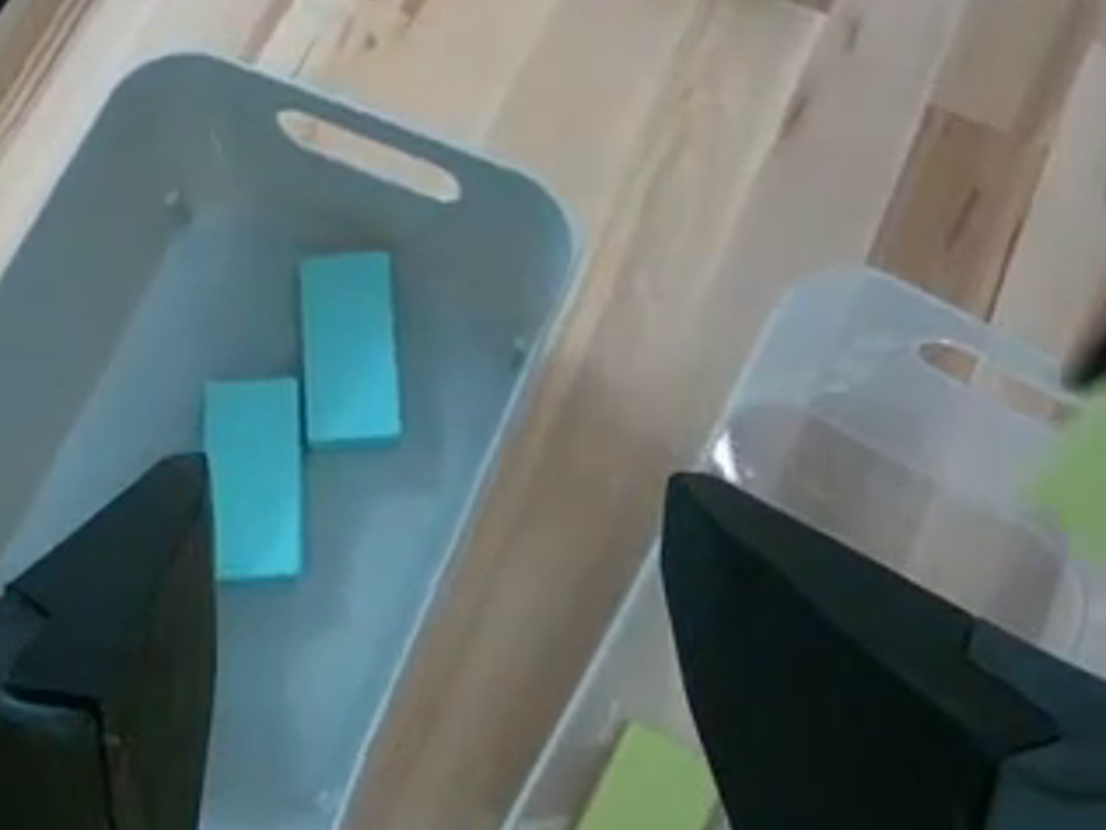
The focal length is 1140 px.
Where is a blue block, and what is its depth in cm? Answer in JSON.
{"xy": [355, 404], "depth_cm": 35.1}
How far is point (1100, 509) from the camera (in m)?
0.19
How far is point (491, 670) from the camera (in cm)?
34.2
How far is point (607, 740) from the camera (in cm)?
33.4
